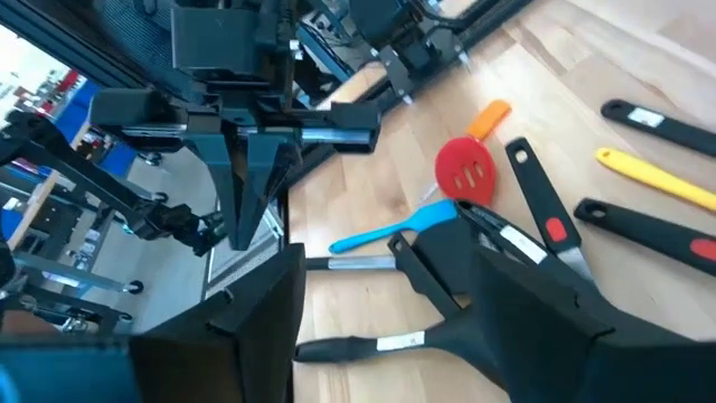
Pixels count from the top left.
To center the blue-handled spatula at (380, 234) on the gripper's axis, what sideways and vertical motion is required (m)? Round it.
right 0.02 metres and down 0.16 metres
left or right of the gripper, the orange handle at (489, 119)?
right
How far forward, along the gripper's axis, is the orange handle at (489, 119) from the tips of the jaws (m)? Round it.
~0.38 metres
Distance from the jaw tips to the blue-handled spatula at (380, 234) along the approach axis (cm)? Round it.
~35 centimetres
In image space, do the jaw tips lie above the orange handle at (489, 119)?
no
